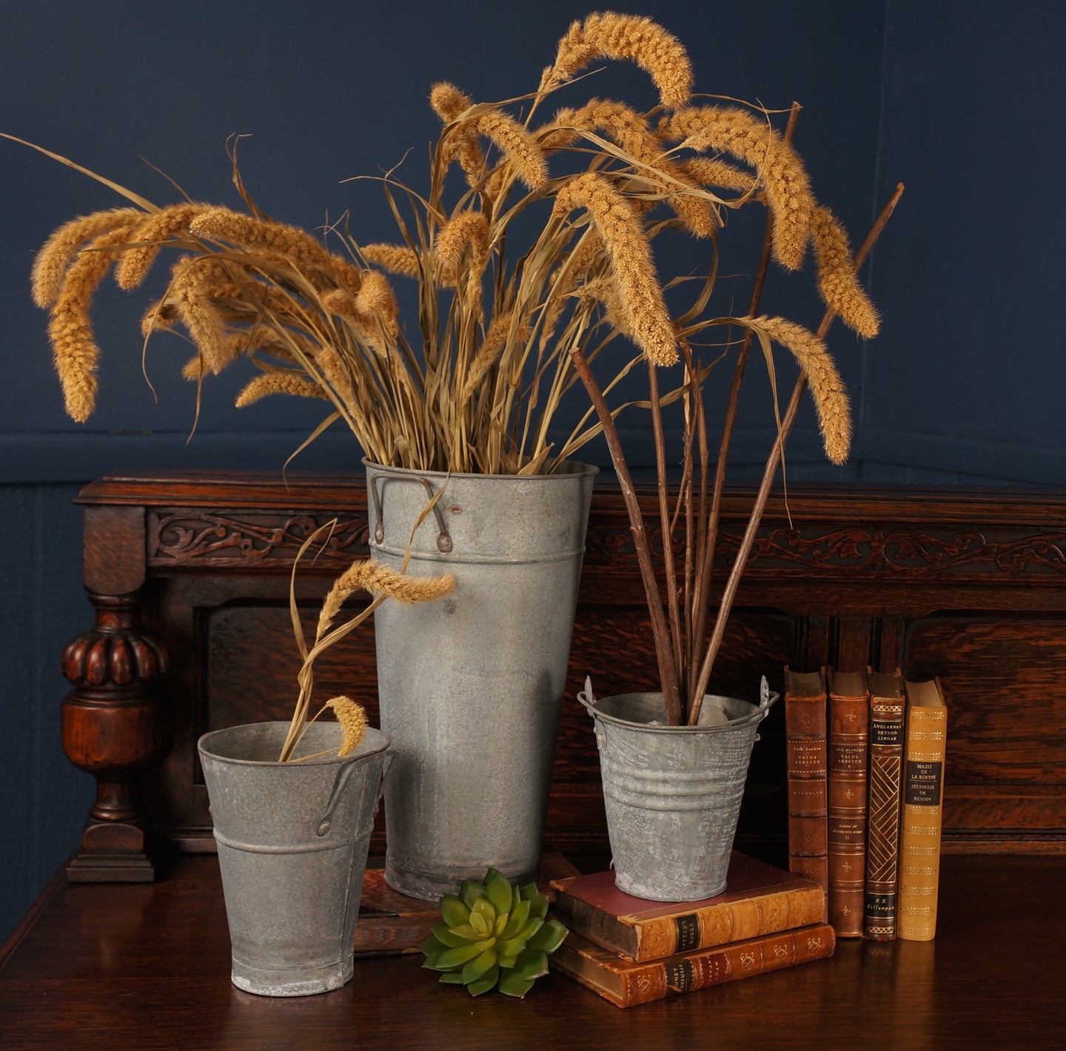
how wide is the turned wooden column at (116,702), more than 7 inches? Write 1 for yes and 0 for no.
0
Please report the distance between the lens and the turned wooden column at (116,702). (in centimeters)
That's 140 centimeters.
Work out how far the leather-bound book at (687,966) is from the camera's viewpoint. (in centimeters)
Maybe 124 centimeters.
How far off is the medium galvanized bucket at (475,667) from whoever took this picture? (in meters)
That's 1.29 meters.
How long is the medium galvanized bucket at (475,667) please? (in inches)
That's around 11 inches.
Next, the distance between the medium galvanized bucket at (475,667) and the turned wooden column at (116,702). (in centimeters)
29 centimeters or so.
